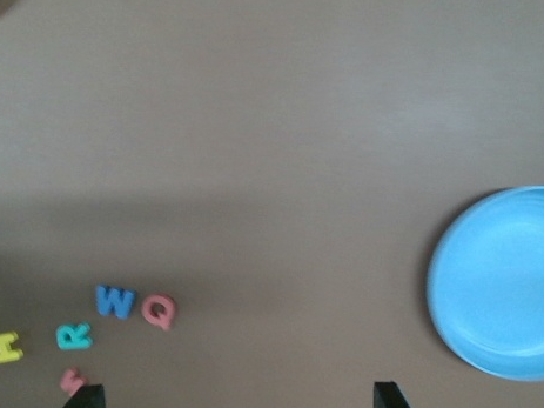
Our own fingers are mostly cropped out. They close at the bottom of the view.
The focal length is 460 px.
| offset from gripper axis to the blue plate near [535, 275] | 28.7 cm right and 2.9 cm down |
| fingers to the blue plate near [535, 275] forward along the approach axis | 29.9 cm |
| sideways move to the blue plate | 28.7 cm right |
